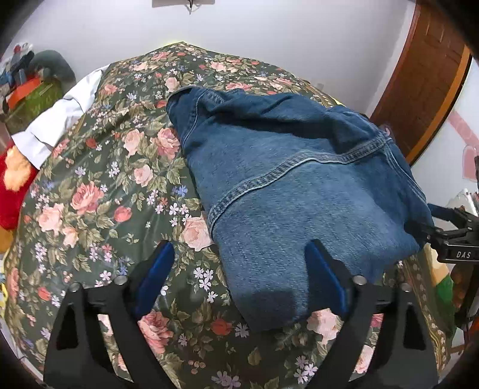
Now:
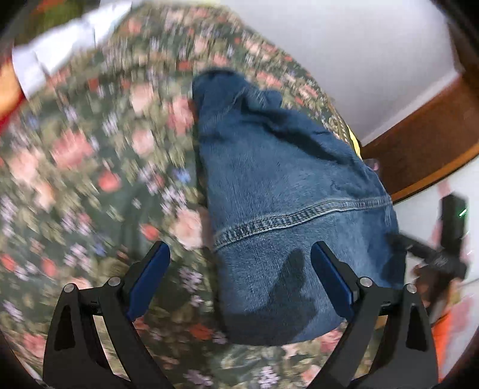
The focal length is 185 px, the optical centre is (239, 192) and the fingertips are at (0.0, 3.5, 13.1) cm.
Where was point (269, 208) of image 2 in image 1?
[244, 176]
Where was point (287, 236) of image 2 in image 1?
[265, 193]
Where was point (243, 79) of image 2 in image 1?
[198, 89]
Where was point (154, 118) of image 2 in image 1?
[147, 153]
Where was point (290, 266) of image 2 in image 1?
[276, 220]
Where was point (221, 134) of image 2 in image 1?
[196, 140]
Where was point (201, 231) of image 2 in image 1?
[207, 230]
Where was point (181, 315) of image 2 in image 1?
[201, 315]
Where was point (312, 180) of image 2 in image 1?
[282, 141]
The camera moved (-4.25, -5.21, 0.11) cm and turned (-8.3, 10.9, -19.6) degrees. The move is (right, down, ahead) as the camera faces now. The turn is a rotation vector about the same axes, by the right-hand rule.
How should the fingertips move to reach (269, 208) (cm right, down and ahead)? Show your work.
Same point in image 1: (244, 176)
Lens distortion: small
Corrected for the turn = (244, 176) rotated by (8.3, -10.9, 19.6) degrees = (219, 145)
Parallax in y = 145 − 208 = -63 px
Pixels from centre = 145 − 192 = -47 px
Depth = (focal length × move down − pixels from centre × move ahead) / parallax = (185 × (-5.21) − (-47) × 0.11) / (-63) = (-963.85 − (-5.17)) / (-63) = -958.68 / (-63) = 15.2 cm
Right of the camera = (x − centre x) × depth / focal length = (269 − 239) × 15.2 / 185 = 2.5 cm
Down from the camera = (y − centre y) × depth / focal length = (208 − 192) × 15.2 / 185 = 1.3 cm
Offset = (right, down, depth) − fingertips = (2.5, 1.3, 15.2) − (0.0, 3.5, 13.1) = (2.5, -2.2, 2.1) cm
Between the fingers? no
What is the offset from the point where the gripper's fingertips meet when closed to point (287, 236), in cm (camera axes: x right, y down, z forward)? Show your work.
Same point in image 1: (265, 193)
Lens distortion: small
Corrected for the turn = (265, 193) rotated by (8.3, -10.9, 19.6) degrees = (233, 169)
Parallax in y = 169 − 236 = -67 px
Pixels from centre = 169 − 192 = -23 px
Depth = (focal length × move down − pixels from centre × move ahead) / parallax = (185 × (-5.21) − (-23) × 0.11) / (-67) = (-963.85 − (-2.53)) / (-67) = -961.32 / (-67) = 14.3 cm
Right of the camera ≈ 3.9 cm
Down from the camera ≈ 3.6 cm
Offset = (right, down, depth) − fingertips = (3.9, 3.6, 14.3) − (0.0, 3.5, 13.1) = (3.9, 0.1, 1.2) cm
Between the fingers? maybe
